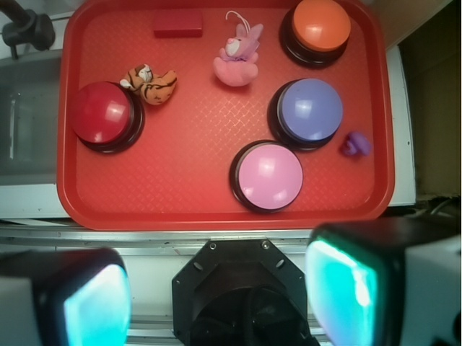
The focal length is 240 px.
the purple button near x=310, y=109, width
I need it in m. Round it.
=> roughly 0.08 metres
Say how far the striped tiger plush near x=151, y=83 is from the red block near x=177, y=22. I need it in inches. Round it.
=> roughly 4 inches
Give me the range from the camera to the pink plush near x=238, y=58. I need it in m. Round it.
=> roughly 0.28 metres
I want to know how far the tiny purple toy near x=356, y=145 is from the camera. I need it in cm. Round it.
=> roughly 28 centimetres
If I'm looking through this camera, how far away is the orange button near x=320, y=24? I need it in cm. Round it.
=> roughly 27 centimetres
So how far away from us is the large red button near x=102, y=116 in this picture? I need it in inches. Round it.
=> roughly 10 inches
